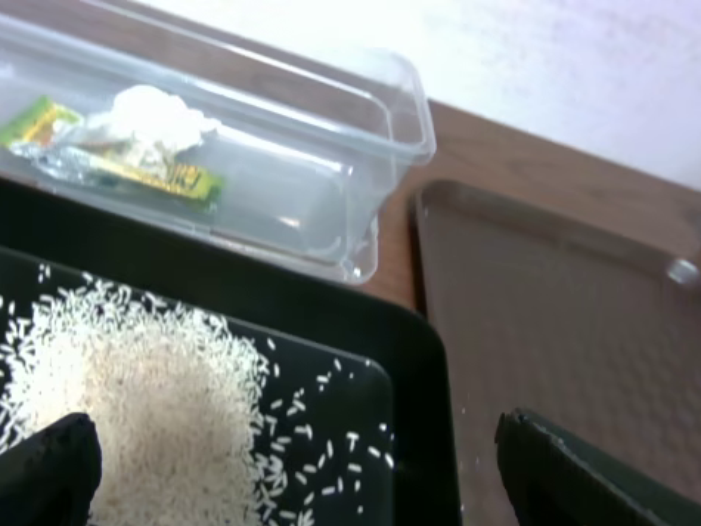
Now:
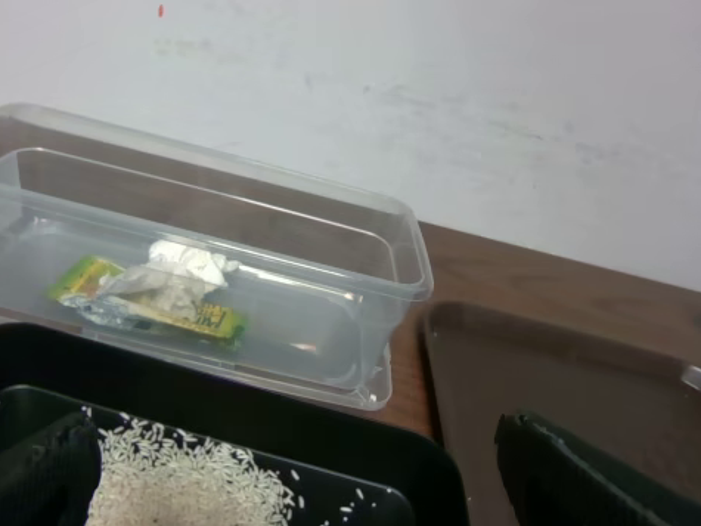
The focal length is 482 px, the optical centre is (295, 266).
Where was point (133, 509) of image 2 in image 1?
[96, 370]
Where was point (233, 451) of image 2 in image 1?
[206, 318]
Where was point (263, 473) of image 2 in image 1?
[237, 341]
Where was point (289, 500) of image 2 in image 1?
[264, 367]
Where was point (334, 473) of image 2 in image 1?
[312, 344]
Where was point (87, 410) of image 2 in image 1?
[46, 268]
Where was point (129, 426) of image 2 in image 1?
[92, 287]
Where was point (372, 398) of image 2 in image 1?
[356, 272]
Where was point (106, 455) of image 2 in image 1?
[67, 316]
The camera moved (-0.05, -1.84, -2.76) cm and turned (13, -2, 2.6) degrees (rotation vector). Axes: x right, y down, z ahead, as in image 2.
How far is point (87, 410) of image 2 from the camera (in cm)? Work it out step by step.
Match in image 1: (46, 268)
Lens distortion: small
Corrected for the turn = (46, 268) rotated by (-13, 2, -2.6) degrees = (63, 390)
Disparity in x = 63 - 87 = -24 px
Pixels from centre = 63 - 295 = -232 px
Depth = (focal length · move right - pixels from centre · move ahead) / disparity = (482 · (-0.05) - (-232) · (-2.76)) / (-24) = (-24.1 - 640.32) / (-24) = -664.42 / (-24) = 27.7 cm
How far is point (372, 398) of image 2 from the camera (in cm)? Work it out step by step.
Match in image 1: (356, 272)
Lens distortion: small
Corrected for the turn = (356, 272) rotated by (-13, 2, -2.6) degrees = (378, 381)
Disparity in y = 381 - 398 = -17 px
Pixels from centre = 381 - 266 = 115 px
Depth = (focal length · move down - pixels from centre · move ahead) / disparity = (482 · (-1.84) - 115 · (-2.76)) / (-17) = (-886.88 - (-317.4)) / (-17) = -569.48 / (-17) = 33.5 cm
